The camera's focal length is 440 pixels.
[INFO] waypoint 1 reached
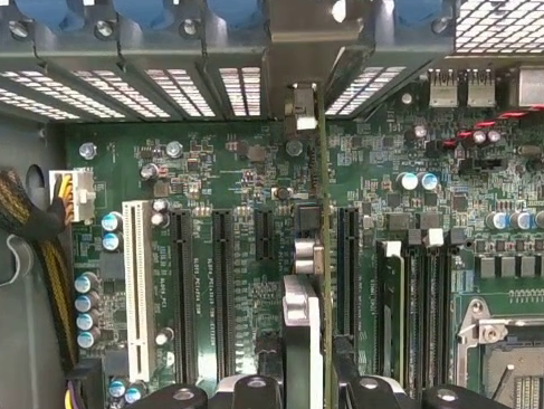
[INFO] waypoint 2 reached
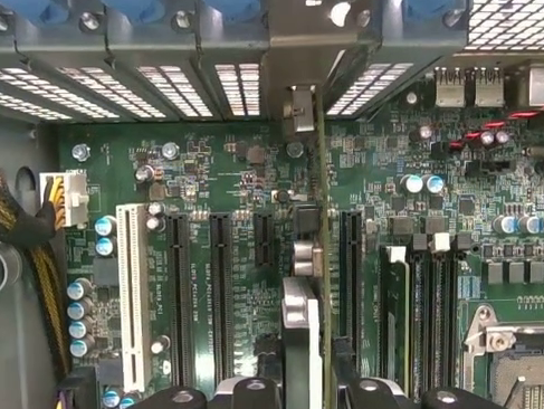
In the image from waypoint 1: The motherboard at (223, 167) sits 0.217 metres from the camera.
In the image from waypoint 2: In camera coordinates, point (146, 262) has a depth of 0.207 metres.
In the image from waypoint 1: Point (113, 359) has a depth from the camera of 0.214 metres.
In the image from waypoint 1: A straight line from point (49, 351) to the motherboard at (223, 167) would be 0.120 metres long.
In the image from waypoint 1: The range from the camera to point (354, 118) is 0.217 metres.
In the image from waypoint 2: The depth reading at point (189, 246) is 0.210 metres.
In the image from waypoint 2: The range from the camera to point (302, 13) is 0.099 metres.
